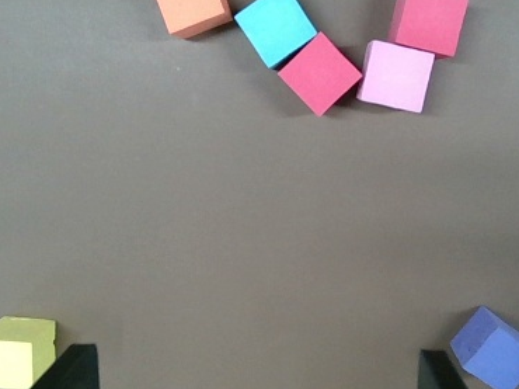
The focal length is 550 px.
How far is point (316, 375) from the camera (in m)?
0.65
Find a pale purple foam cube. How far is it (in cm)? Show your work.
Location: (396, 70)
Edge pixels: (363, 68), (427, 84)
Apparent size = sqrt((427 - 363)^2 + (84 - 68)^2) = 66 px
True size ≈ 6.5 cm
Depth = focal length * true size / apparent size = 550 * 6.5 / 66 = 54.2 cm
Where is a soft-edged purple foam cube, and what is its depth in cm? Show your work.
Location: (493, 351)
Edge pixels: (474, 375), (514, 328)
Apparent size = sqrt((514 - 474)^2 + (375 - 328)^2) = 62 px
True size ≈ 6.7 cm
Depth = focal length * true size / apparent size = 550 * 6.7 / 62 = 59.4 cm
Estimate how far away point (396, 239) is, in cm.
62.3
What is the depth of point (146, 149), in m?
0.61
